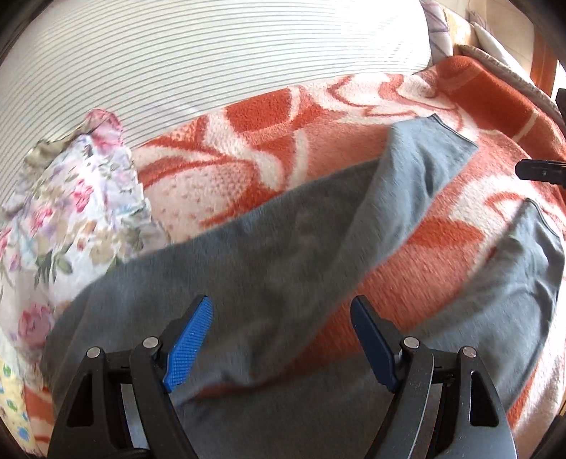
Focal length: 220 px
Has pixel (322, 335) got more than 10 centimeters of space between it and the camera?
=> Yes
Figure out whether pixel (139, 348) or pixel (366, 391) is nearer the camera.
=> pixel (139, 348)
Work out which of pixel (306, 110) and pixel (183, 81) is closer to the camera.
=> pixel (183, 81)
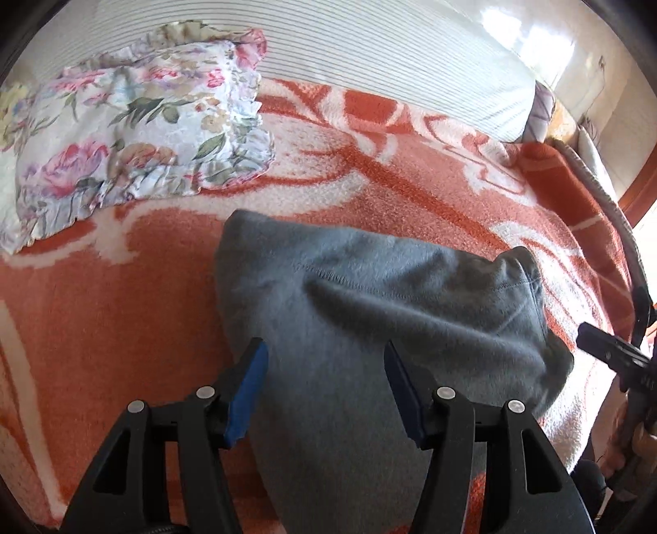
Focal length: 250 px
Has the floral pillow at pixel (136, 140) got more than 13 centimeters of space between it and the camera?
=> Yes
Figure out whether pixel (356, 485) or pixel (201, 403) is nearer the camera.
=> pixel (201, 403)
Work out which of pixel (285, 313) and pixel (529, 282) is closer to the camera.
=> pixel (285, 313)
